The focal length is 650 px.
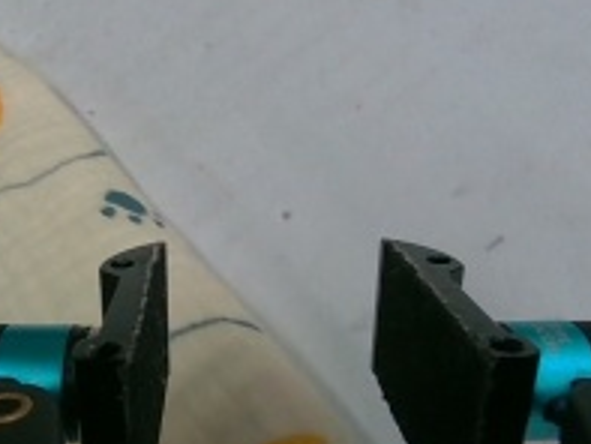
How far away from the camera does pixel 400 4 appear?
0.185 meters

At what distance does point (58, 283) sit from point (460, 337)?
0.272 feet

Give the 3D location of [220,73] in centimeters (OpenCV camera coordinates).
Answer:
(-2.1, -4.0, 18.1)

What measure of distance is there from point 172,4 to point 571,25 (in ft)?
0.360

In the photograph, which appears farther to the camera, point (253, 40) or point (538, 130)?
point (253, 40)

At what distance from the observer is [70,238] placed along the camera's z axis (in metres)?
0.133

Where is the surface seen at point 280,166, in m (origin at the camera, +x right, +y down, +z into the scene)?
(-0.004, -0.013, 0.160)

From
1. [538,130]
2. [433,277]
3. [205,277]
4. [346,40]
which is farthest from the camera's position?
[346,40]

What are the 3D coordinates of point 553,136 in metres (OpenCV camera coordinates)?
(0.056, -0.018, 0.154)

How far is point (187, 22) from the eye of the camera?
0.641ft

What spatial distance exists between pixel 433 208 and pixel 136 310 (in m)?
0.086

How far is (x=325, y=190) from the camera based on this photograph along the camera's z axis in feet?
0.504

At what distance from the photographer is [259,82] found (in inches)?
6.96

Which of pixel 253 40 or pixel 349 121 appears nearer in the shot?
pixel 349 121

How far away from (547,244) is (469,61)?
0.178 feet

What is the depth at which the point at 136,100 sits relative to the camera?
18.0 cm

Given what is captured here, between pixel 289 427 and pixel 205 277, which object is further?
pixel 205 277

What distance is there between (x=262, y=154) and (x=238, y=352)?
0.063 meters

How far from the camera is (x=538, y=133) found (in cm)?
15.5

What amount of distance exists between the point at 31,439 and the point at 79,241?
3.12 inches

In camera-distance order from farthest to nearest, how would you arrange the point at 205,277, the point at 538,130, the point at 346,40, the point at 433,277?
the point at 346,40 > the point at 538,130 > the point at 205,277 > the point at 433,277

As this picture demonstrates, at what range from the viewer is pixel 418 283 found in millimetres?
89

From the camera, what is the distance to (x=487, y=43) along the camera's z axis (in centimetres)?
17.3
